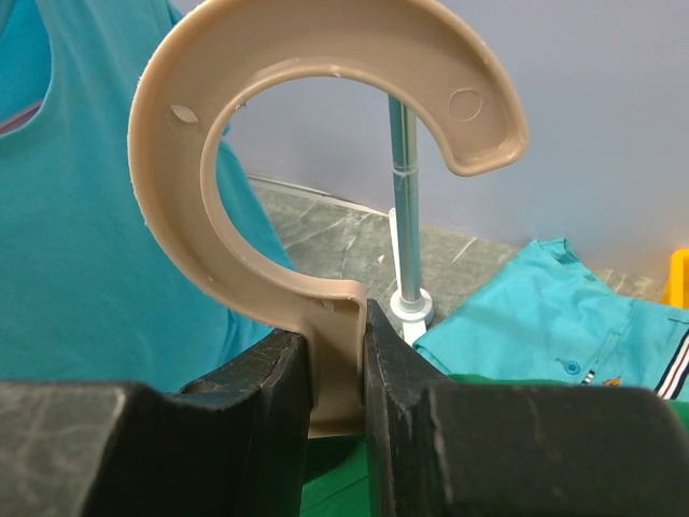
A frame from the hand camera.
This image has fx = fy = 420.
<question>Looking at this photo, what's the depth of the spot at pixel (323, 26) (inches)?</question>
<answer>Roughly 2.9 inches</answer>
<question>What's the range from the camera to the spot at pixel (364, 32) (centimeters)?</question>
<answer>Roughly 7.4 centimeters</answer>
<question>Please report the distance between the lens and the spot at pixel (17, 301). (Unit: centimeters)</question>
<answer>Roughly 35.0 centimeters</answer>
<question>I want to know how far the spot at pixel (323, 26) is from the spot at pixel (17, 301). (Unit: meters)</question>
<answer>Roughly 0.398 meters</answer>
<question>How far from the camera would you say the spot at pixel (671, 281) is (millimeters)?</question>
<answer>Roughly 518 millimeters</answer>
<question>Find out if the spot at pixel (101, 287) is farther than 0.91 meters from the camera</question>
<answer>No</answer>
